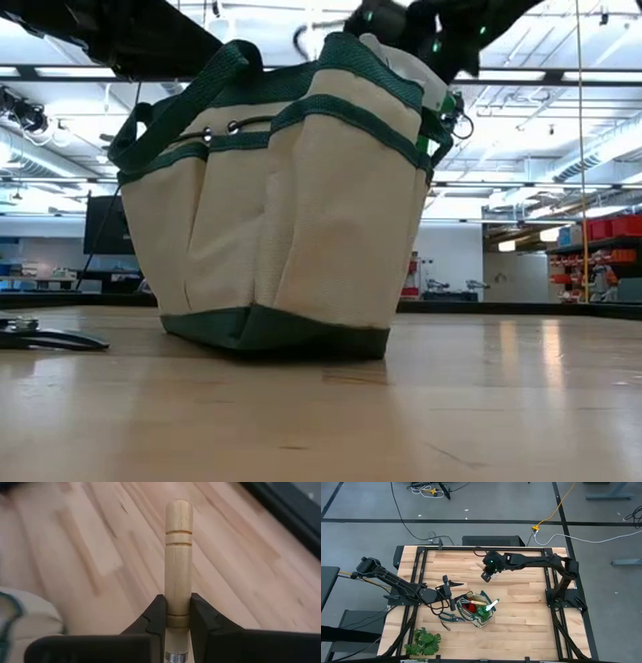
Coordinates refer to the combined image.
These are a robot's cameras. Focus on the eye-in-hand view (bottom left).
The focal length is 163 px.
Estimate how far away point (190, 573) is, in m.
0.102
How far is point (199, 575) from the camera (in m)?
0.250
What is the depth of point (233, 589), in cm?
23.9
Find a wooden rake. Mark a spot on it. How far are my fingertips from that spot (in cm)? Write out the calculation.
Where the fingertips would meet: at (174, 600), depth ≈ 10.9 cm
Wooden rake: at (178, 557), depth ≈ 10.0 cm
Forward = object depth − fingertip depth = 10.0 − 10.9 = -0.9 cm
Right of the fingertips ≈ 0.2 cm
Down from the fingertips ≈ -2.8 cm
Straight-line distance = √(forward² + right² + down²) = √((-0.9)² + 0.2² + (-2.8)²) = 2.9 cm
